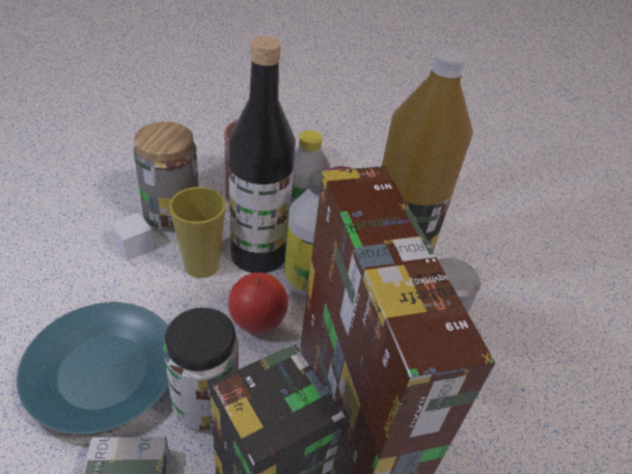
The vector from the cup @ (198, 235) to the point at (513, 38) has a length of one hundred six centimetres.
Straight-line distance, the block @ (132, 237) to the box @ (385, 350): forty-six centimetres.
As for the box @ (385, 350) and the jar @ (164, 168), the farther away is the jar.
